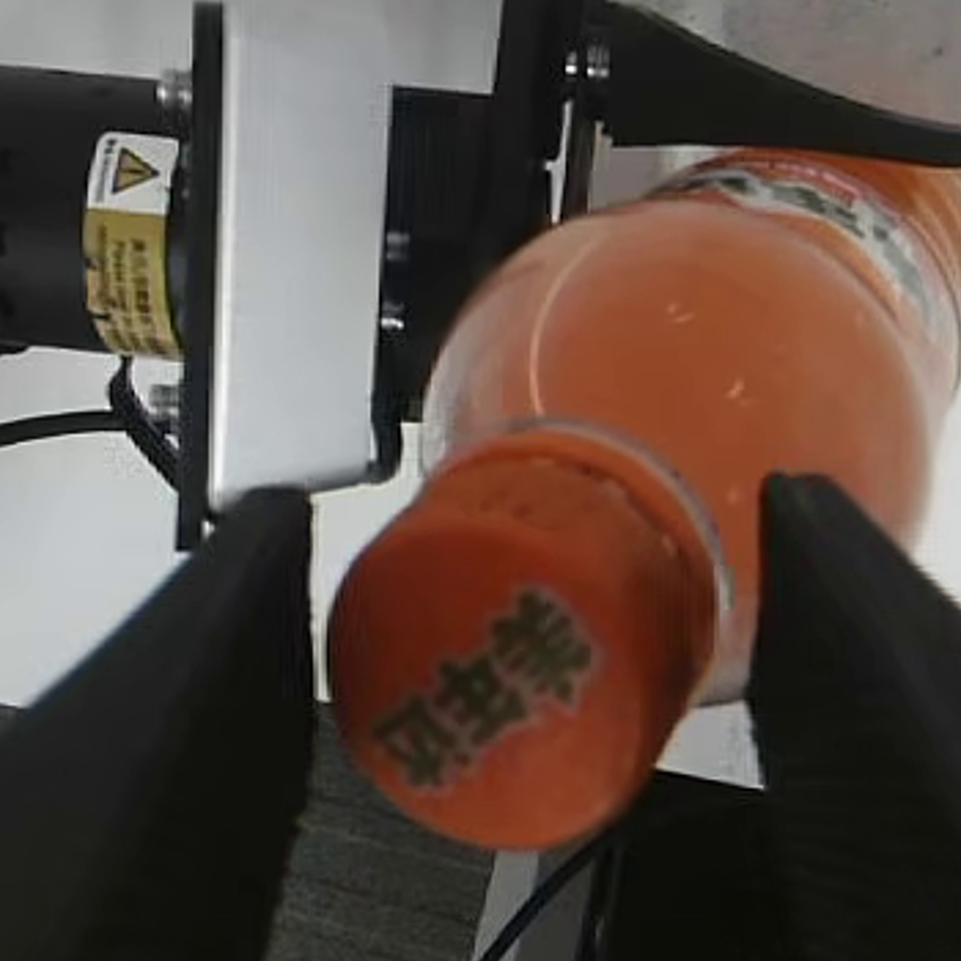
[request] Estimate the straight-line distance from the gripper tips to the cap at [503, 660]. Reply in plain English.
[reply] The separation between the fingertips and the cap at [503, 660] measures 0.7 inches.
